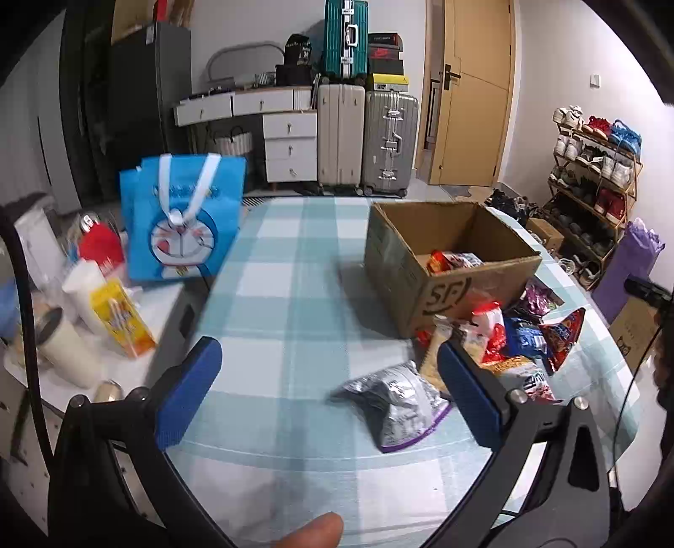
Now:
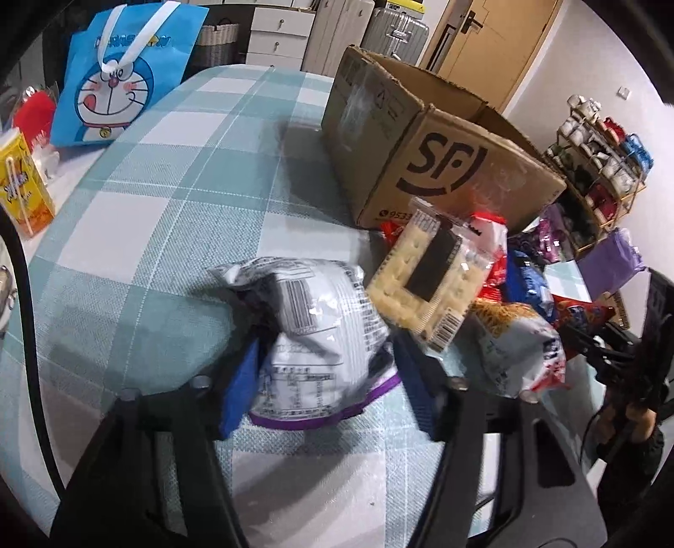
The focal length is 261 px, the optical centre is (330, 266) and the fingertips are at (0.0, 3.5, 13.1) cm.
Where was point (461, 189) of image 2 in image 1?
[461, 301]
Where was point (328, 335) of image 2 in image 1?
[412, 398]
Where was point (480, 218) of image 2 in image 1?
[478, 313]
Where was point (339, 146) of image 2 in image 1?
[383, 287]
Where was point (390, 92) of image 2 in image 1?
[409, 261]
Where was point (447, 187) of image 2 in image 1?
[452, 304]
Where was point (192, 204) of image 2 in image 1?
[300, 343]
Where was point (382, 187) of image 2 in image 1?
[414, 318]
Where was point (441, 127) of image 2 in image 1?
[439, 281]
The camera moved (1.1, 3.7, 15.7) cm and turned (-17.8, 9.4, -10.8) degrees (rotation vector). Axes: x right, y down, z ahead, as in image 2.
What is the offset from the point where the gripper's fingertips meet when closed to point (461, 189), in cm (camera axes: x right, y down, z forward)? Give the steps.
Same point in image 1: (461, 301)
Lens distortion: large, but it has little effect on this depth
Without the rotation = (461, 301) rotated by (17.8, -9.4, 10.8) degrees = (410, 239)
Parallax in x = 410 - 461 = -51 px
Pixels from centre = 410 - 330 = 80 px
Depth = (focal length * move right - pixels from centre * move ahead) / parallax = (261 * 1.1 - 80 * 15.7) / (-51) = (287.1 - 1256) / (-51) = -968.9 / (-51) = 19.0 cm
Right of the camera: about 10.8 cm
Down from the camera: about -6.5 cm
From the fingertips = (right, down, depth) - fingertips = (10.8, -6.5, 19.0) - (0.0, 3.5, 13.1) = (10.8, -10.0, 5.9) cm
Between the fingers? no
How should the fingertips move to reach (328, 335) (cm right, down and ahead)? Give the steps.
Same point in image 1: (412, 398)
Lens distortion: too large to triangulate
Estimated depth: about 10.7 cm
Right of the camera = (x - centre x) * depth / focal length = (328 - 330) * 10.7 / 261 = -0.1 cm
Down from the camera = (y - centre y) * depth / focal length = (335 - 266) * 10.7 / 261 = 2.8 cm
From the fingertips = (right, down, depth) - fingertips = (-0.1, 2.8, 10.7) - (0.0, 3.5, 13.1) = (-0.1, -0.7, -2.4) cm
Between the fingers? maybe
